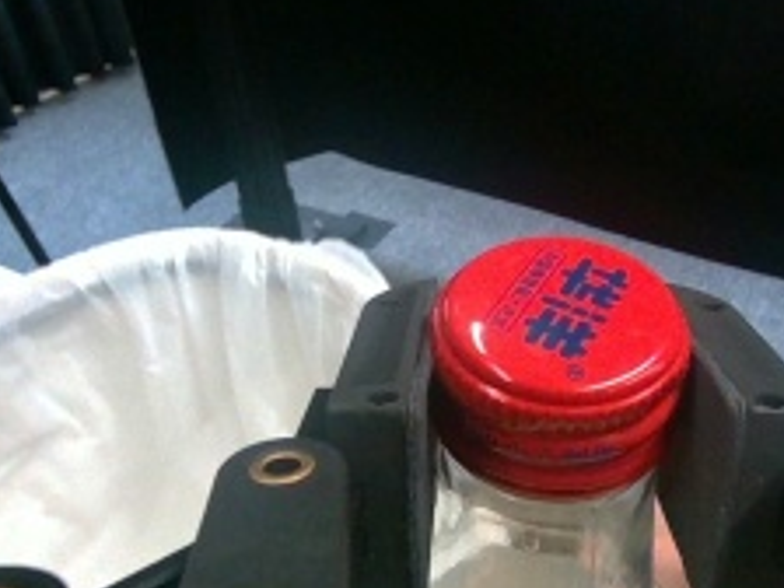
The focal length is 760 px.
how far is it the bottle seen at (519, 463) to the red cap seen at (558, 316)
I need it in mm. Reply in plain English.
The bottle seen at (519, 463) and the red cap seen at (558, 316) sit about 18 millimeters from each other.
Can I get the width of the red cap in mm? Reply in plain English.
The red cap has a width of 29 millimeters.
